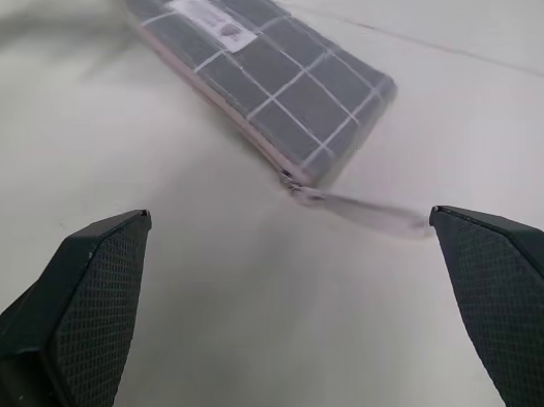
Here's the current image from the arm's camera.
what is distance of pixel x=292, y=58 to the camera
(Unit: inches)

10.3 in.

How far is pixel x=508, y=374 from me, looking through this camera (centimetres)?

7.4 cm.

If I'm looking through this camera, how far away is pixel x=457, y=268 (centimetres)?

9.3 cm.

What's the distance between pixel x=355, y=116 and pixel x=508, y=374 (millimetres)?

197 mm.

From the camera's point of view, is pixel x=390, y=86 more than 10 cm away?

Yes.

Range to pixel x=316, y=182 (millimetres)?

225 mm.

